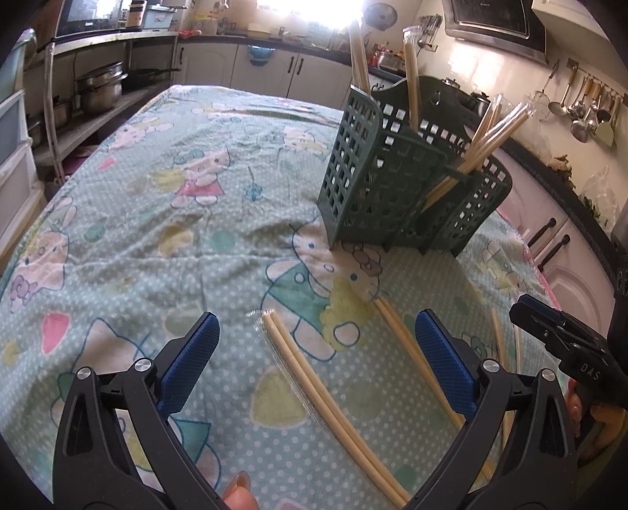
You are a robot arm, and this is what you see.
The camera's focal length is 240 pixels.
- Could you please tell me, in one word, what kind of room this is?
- Kitchen
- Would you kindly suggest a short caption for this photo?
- Gripper reaching towards wrapped chopsticks
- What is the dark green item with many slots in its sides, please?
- A plastic utensil holder
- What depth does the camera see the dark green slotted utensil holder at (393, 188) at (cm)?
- Approximately 17.3 centimeters
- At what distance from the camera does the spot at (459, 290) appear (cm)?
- Approximately 21.5 centimeters
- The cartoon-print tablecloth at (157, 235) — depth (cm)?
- Approximately 15.9 centimeters
